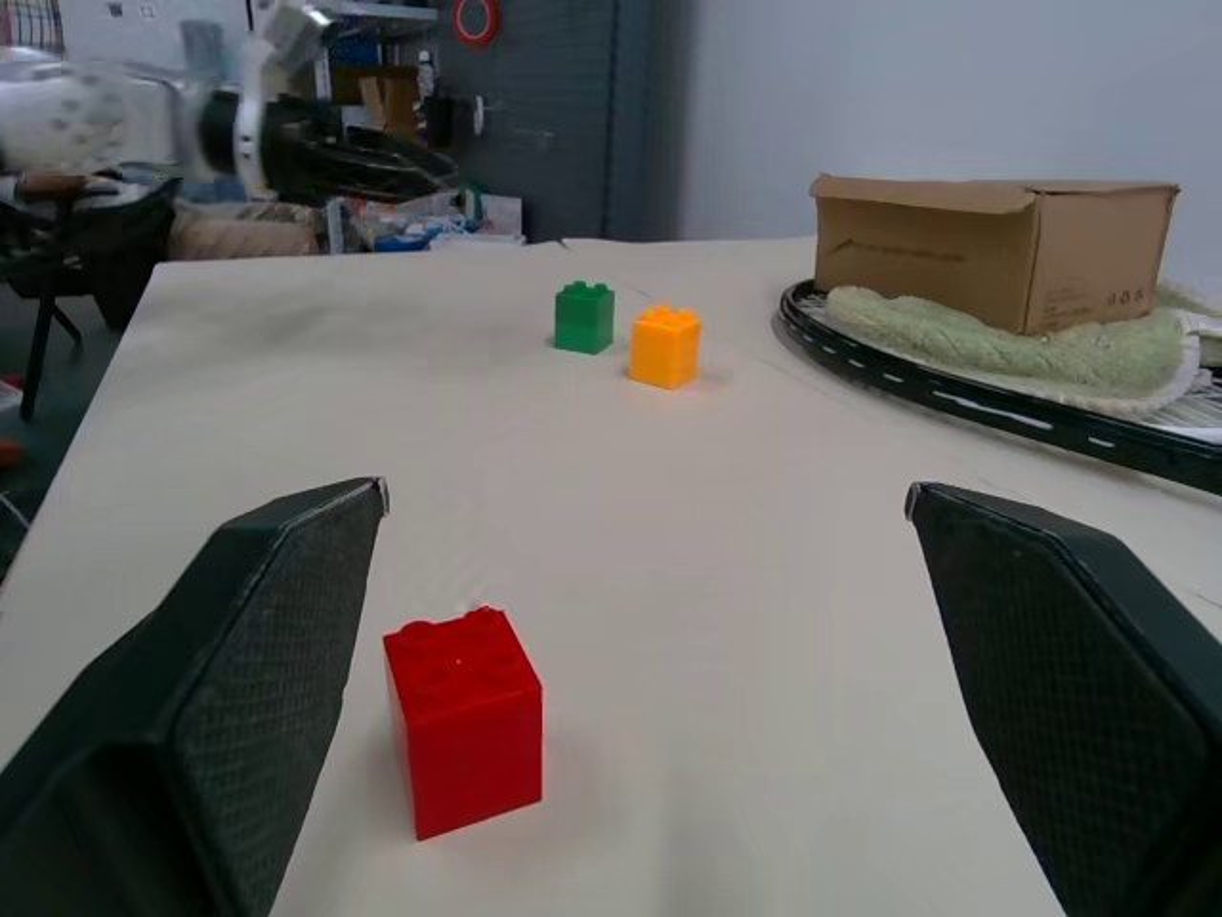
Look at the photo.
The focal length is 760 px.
**Question:** Would the orange-yellow cube at (663, 354) be narrow enough for fingers opened to 0.08 m? Return a boolean.
**Answer:** True

**Question:** Would a person carrying the orange-yellow cube at (663, 354) over to the red cube at (464, 682) have to move it toward the right or the left side of the photo?
**Answer:** left

**Question:** To bring the orange-yellow cube at (663, 354) over to the red cube at (464, 682), does the robot need to move it down or up in the image?
**Answer:** down

